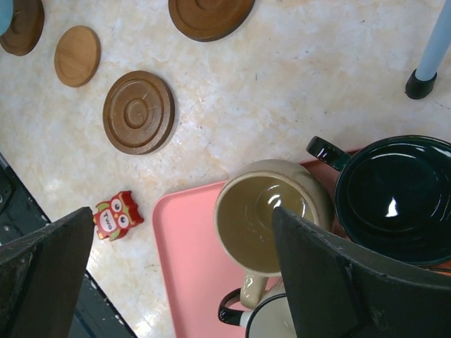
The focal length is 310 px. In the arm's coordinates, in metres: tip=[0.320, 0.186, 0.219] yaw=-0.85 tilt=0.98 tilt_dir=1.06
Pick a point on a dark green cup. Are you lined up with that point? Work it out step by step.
Dark green cup: pixel (413, 183)
Going straight down, the gripper lands at: (252, 199)
Offset right in the picture ≈ 0.129 m
Offset up in the picture ≈ 0.015 m
Picture right, in the arm's axes = (cos(yaw), sin(yaw)) = (cos(-0.85), sin(-0.85)) = (0.660, -0.751)
Picture up, in the arm's axes = (-sin(yaw), cos(yaw)) = (0.751, 0.660)
Move = offset right × picture right + offset up × picture up = 0.129 × (0.660, -0.751) + 0.015 × (0.751, 0.660) = (0.096, -0.087) m
Goal = tip + move = (0.320, 0.186) + (0.096, -0.087) = (0.416, 0.099) m
Length of the move = √(0.096² + (-0.087)²) = 0.130 m
Lined up (within 0.02 m)? 0.130 ≥ 0.02, so no
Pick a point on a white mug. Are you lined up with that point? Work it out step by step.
White mug: pixel (268, 322)
Going straight down, the gripper lands at: (252, 199)
Offset right in the picture ≈ 0.020 m
Offset up in the picture ≈ -0.094 m
Picture right, in the arm's axes = (cos(yaw), sin(yaw)) = (cos(-0.85), sin(-0.85)) = (0.660, -0.751)
Picture up, in the arm's axes = (-sin(yaw), cos(yaw)) = (0.751, 0.660)
Move = offset right × picture right + offset up × picture up = 0.020 × (0.660, -0.751) + (-0.094) × (0.751, 0.660) = (-0.057, -0.077) m
Goal = tip + move = (0.320, 0.186) + (-0.057, -0.077) = (0.263, 0.109) m
Length of the move = √((-0.057)² + (-0.077)²) = 0.096 m
Lined up (within 0.02 m)? 0.096 ≥ 0.02, so no
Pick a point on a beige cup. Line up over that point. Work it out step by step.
Beige cup: pixel (274, 183)
Going straight down, the gripper lands at: (252, 199)
Offset right in the picture ≈ 0.021 m
Offset up in the picture ≈ 0.015 m
Picture right, in the arm's axes = (cos(yaw), sin(yaw)) = (cos(-0.85), sin(-0.85)) = (0.660, -0.751)
Picture up, in the arm's axes = (-sin(yaw), cos(yaw)) = (0.751, 0.660)
Move = offset right × picture right + offset up × picture up = 0.021 × (0.660, -0.751) + 0.015 × (0.751, 0.660) = (0.025, -0.006) m
Goal = tip + move = (0.320, 0.186) + (0.025, -0.006) = (0.345, 0.180) m
Length of the move = √(0.025² + (-0.006)²) = 0.026 m
Lined up before moving (within 0.02 m)? 0.026 ≥ 0.02, so no
